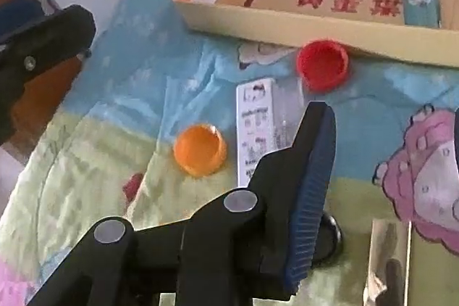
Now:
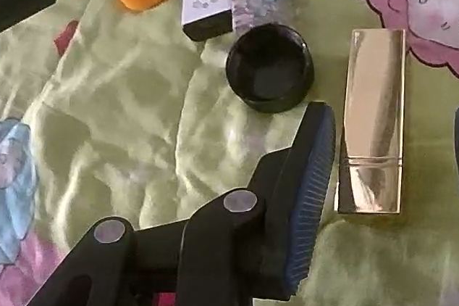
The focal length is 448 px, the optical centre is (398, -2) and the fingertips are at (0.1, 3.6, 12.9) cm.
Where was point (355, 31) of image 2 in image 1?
[375, 219]
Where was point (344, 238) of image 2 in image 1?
out of view
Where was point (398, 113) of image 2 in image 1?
[405, 271]
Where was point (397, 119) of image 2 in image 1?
[404, 274]
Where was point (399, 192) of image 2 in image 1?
out of view
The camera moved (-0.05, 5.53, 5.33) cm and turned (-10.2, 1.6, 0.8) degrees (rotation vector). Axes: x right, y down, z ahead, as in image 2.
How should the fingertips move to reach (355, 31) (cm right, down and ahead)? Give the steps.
Match in image 1: (375, 219)
Lens distortion: too large to triangulate
Estimated depth ~ 14.4 cm
Right of the camera = (x - centre x) * depth / focal length = (355 - 398) * 14.4 / 448 = -1.4 cm
Down from the camera = (y - centre y) * depth / focal length = (31 - (-2)) * 14.4 / 448 = 1.1 cm
From the fingertips = (right, down, depth) - fingertips = (-1.4, 1.1, 14.4) - (0.1, 3.6, 12.9) = (-1.5, -2.5, 1.5) cm
If I closed now, would that point be between the fingertips? no
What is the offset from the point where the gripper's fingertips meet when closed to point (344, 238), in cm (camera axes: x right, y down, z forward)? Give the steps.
Match in image 1: out of view, so can't triangulate
Estimated depth ~ 12.0 cm
Right of the camera ~ -1.6 cm
Down from the camera ~ 7.2 cm
From the fingertips = (right, down, depth) - fingertips = (-1.6, 7.2, 12.0) - (0.1, 3.6, 12.9) = (-1.7, 3.6, -0.9) cm
If I closed now, would that point be between the fingertips? no
